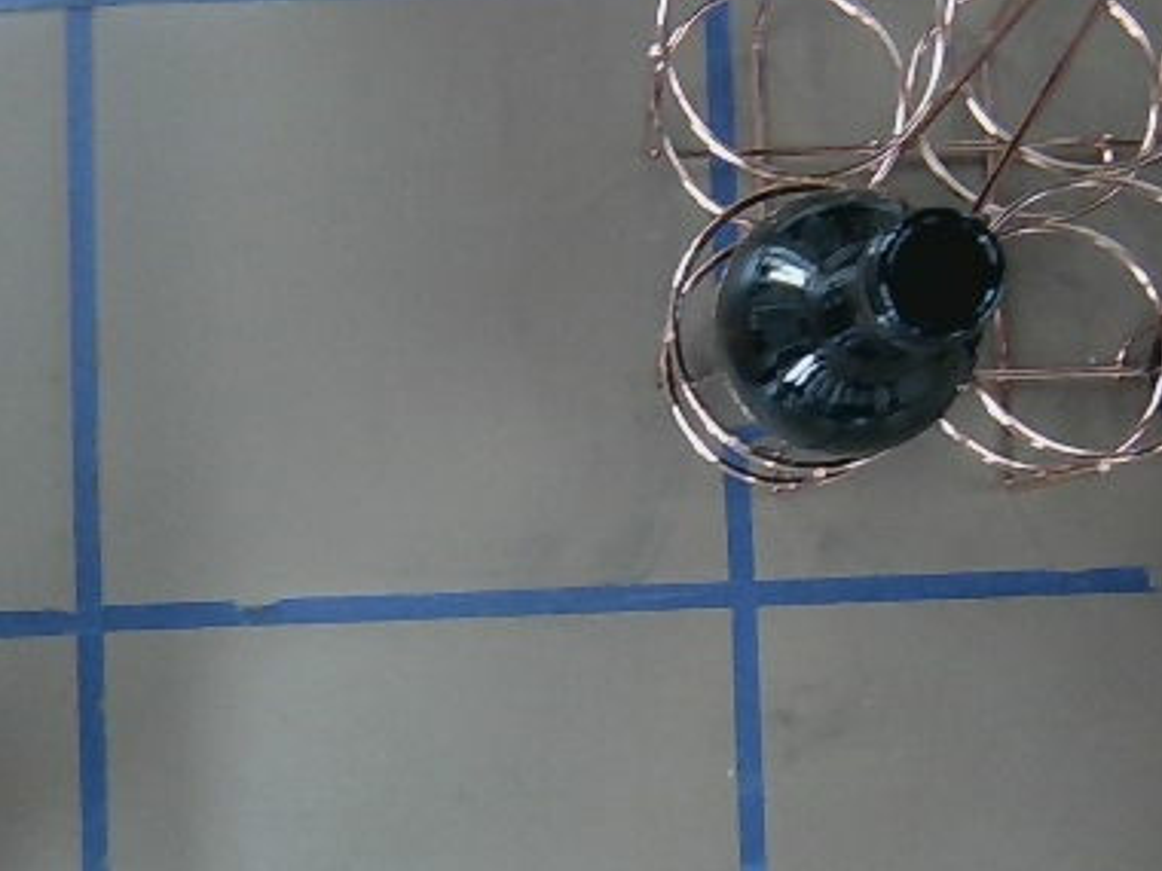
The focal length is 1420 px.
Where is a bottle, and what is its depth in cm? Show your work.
Position in the image: (817, 340)
Edges: (725, 278), (975, 362)
Size in pixels = √((975 − 725)² + (362 − 278)²) = 264 px
True size ≈ 6.9 cm
Depth = focal length × true size ÷ size in pixels = 1420 × 6.9 ÷ 264 = 37.1 cm
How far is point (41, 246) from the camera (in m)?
0.532
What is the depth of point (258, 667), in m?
0.529
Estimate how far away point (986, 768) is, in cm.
53.1
